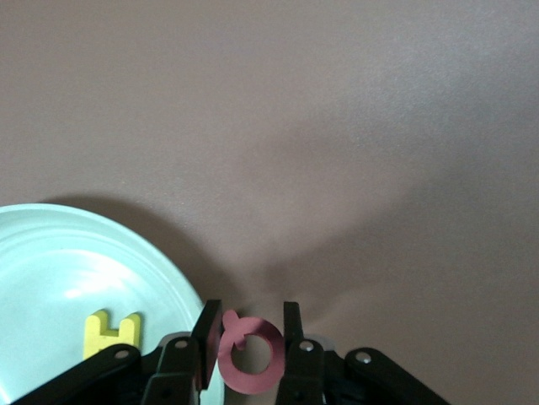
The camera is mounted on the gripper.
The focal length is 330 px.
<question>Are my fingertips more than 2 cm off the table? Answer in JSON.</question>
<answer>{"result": true}</answer>
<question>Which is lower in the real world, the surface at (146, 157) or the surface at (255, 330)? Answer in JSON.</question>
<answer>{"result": "surface at (146, 157)"}</answer>
